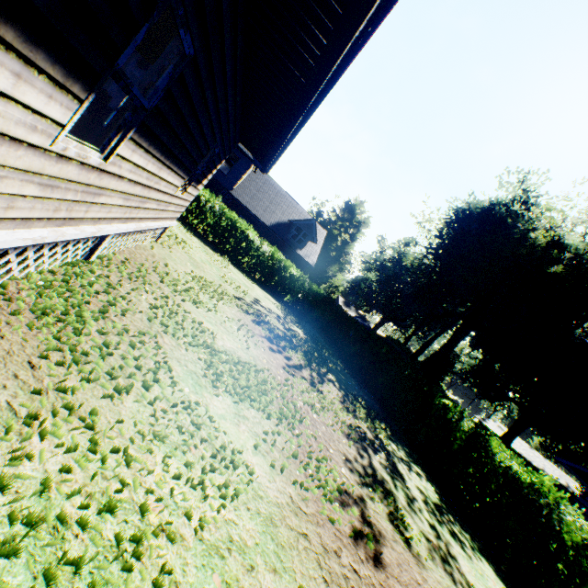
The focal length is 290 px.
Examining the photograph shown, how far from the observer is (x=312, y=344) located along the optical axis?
1422 centimetres

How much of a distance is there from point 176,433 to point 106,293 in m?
2.68

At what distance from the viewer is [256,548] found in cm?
292

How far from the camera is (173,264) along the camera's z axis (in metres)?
9.20

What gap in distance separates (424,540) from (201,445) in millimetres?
4793

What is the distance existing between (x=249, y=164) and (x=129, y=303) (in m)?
24.5

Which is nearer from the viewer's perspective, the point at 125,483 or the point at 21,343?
the point at 125,483

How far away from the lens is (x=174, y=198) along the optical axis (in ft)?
24.5

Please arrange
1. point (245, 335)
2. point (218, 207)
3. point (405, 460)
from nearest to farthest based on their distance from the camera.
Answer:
point (245, 335) → point (405, 460) → point (218, 207)

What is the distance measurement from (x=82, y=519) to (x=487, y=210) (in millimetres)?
46589

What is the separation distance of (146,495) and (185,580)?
698mm

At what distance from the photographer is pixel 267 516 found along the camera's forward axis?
3344 mm

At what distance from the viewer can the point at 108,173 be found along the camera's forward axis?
3510 mm

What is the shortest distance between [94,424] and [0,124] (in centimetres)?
238

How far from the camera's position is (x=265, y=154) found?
8758 mm

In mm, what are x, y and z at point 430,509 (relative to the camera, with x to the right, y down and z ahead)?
(3245, 5124, 6992)

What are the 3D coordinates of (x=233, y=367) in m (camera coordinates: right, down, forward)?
(-1.22, 1.48, 5.94)

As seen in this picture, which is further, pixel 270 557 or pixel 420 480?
pixel 420 480

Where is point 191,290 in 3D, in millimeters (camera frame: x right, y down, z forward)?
(-2820, -89, 8094)

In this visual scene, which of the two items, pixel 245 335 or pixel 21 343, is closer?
pixel 21 343

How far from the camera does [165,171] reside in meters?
5.30

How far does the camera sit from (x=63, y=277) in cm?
421

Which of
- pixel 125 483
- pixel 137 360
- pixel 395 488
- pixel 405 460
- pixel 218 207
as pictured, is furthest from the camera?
pixel 218 207
